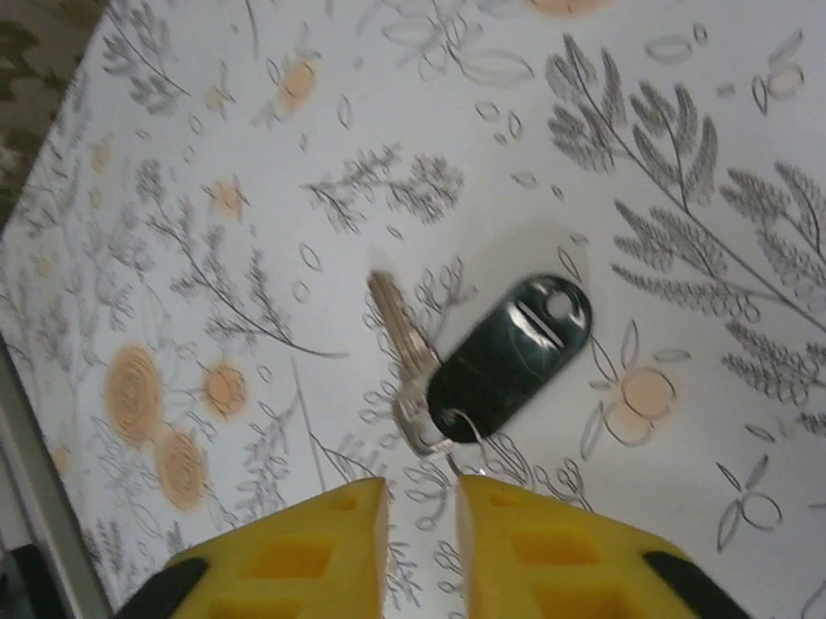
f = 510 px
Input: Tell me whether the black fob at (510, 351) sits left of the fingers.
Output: No.
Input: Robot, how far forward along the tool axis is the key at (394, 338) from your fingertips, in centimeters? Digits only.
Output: 5.3
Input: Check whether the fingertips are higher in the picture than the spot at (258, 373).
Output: No.
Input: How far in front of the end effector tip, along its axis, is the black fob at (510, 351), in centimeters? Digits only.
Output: 3.5
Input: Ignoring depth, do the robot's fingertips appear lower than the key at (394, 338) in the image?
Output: Yes.
